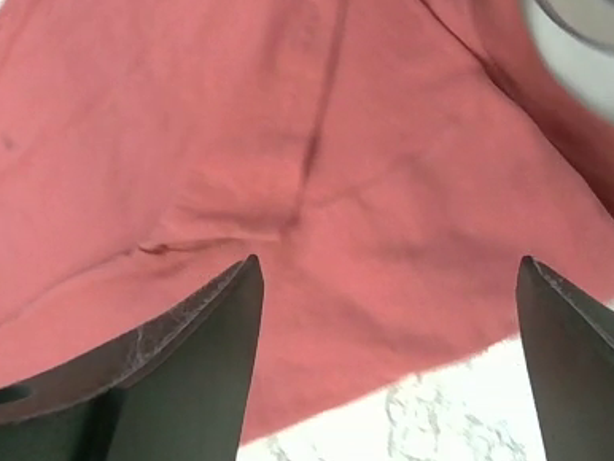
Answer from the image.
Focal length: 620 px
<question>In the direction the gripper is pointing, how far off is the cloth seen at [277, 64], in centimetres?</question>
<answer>18.6cm.</answer>
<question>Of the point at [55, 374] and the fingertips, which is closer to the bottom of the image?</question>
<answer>The point at [55, 374].</answer>
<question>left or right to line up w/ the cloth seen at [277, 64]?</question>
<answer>Left.</answer>
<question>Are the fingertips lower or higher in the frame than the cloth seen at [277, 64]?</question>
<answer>Lower.</answer>
